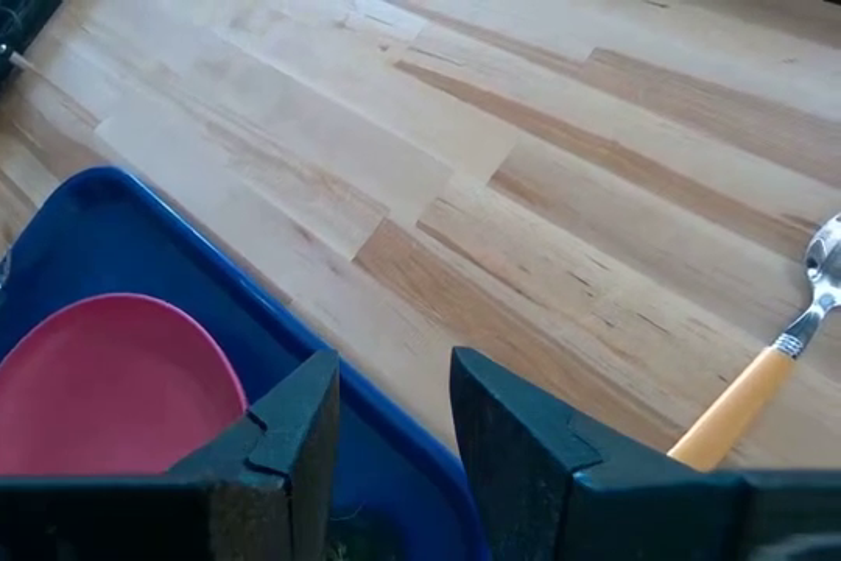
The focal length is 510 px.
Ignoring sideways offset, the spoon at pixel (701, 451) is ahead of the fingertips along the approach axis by 106 mm.
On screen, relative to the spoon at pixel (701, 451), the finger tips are higher.
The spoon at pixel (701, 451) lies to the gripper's right.
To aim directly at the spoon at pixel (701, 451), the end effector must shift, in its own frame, down.
